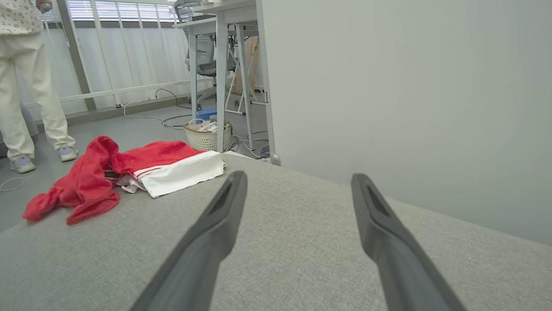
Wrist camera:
pixel of the garment:
119,175
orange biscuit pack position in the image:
no orange biscuit pack in view
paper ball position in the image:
no paper ball visible
distance from the point at 97,122 to the point at 367,62:
285 cm
